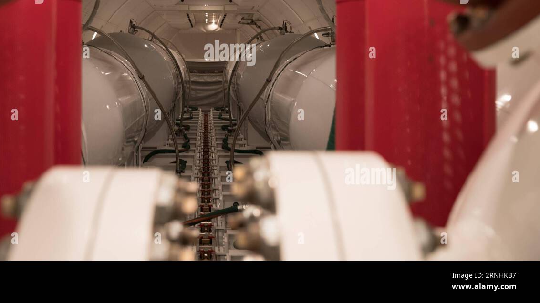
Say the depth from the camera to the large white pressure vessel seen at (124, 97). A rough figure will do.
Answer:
374cm.
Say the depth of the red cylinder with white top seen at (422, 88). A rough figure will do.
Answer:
181cm.
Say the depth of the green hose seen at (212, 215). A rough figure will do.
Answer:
285cm.
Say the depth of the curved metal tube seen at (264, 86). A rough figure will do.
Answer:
420cm.
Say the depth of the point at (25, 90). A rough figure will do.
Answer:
178cm.
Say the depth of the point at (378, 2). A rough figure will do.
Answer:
184cm.
